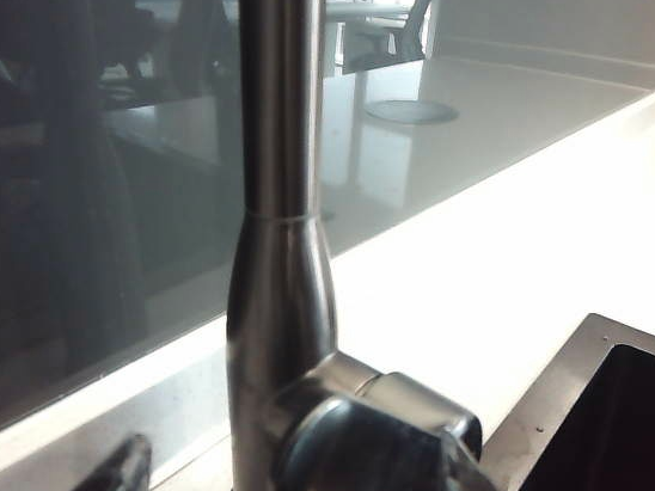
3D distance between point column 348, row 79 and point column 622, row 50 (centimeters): 53.0
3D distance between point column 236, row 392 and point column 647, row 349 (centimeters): 27.5
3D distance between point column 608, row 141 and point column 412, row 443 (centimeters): 66.9
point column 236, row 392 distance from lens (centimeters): 19.7
